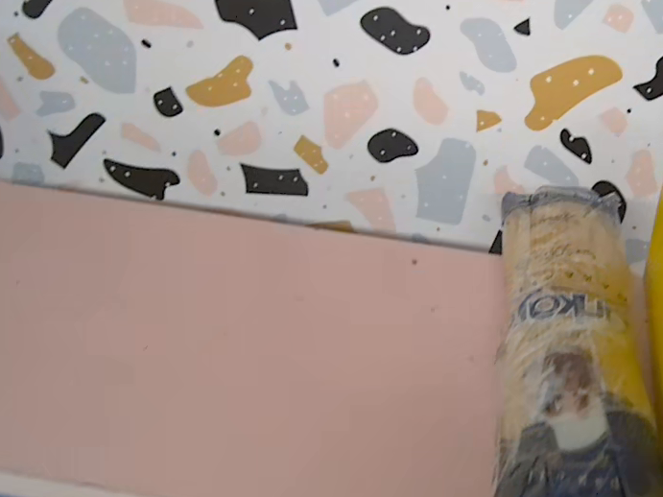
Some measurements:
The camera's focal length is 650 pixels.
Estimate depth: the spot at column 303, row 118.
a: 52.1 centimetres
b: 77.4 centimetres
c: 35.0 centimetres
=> a
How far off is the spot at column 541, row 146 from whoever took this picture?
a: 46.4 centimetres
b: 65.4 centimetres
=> a
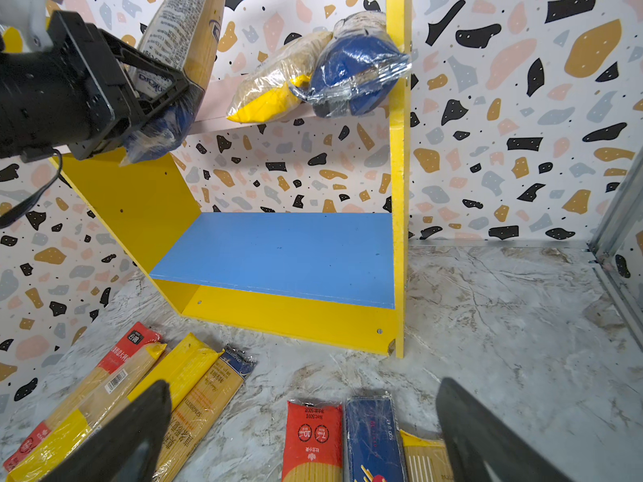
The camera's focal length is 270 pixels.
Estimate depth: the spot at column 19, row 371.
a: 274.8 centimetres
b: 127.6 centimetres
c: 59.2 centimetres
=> c
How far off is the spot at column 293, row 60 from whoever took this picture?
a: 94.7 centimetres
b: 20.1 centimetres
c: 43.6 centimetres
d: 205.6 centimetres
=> b
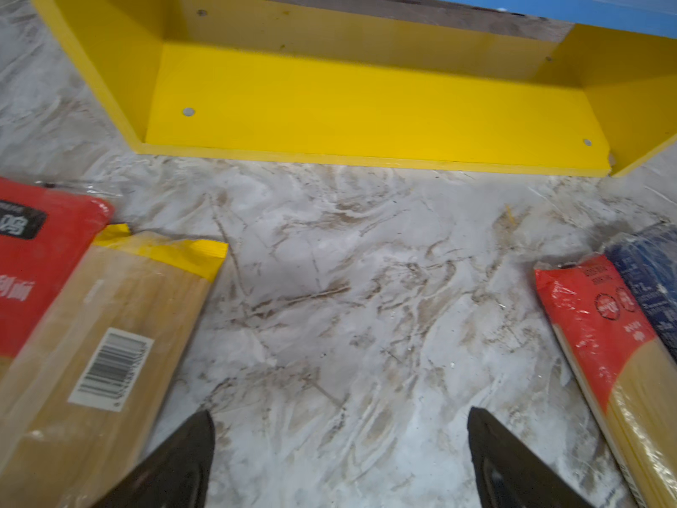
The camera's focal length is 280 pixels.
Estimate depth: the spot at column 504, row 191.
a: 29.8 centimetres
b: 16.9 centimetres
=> a
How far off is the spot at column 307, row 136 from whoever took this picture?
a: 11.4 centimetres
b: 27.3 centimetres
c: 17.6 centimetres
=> b
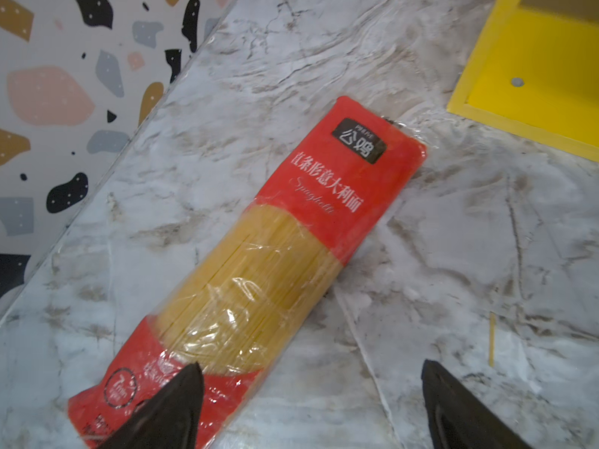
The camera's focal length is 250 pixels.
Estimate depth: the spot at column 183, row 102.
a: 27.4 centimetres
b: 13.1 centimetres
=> a
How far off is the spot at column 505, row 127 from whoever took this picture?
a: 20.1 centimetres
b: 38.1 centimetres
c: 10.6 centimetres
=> a
